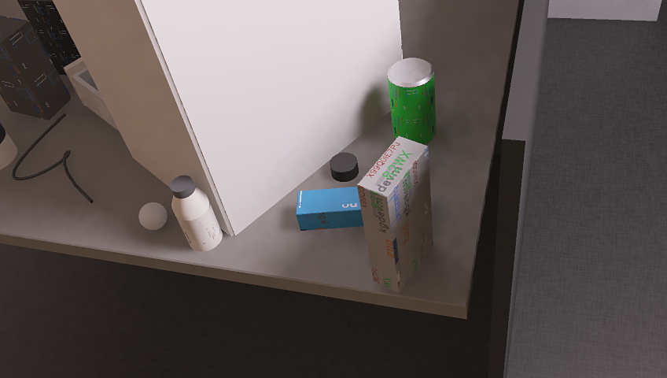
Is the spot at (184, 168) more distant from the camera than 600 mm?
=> Yes
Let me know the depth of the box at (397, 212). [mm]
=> ~732 mm
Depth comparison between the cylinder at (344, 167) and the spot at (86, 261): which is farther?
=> The spot at (86, 261)
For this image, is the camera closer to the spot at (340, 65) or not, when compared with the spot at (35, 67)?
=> Yes
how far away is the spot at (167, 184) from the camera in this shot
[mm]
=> ~1014 mm
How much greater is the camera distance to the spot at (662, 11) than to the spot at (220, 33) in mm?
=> ~1545 mm
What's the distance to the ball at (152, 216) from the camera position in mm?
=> ~933 mm
